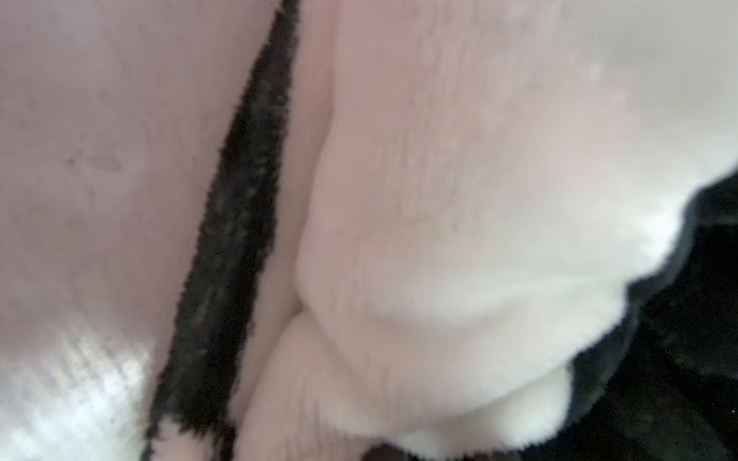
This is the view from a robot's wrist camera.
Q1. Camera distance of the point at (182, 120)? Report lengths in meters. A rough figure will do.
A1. ~0.09 meters.

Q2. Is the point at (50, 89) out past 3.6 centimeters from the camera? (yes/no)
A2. Yes.

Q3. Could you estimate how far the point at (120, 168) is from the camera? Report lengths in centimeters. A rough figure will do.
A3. ~9 centimeters.

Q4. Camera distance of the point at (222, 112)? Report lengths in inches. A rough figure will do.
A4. ~3 inches.

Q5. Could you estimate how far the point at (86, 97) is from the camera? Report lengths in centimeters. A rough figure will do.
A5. ~8 centimeters.

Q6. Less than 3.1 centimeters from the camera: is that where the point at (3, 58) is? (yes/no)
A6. No.

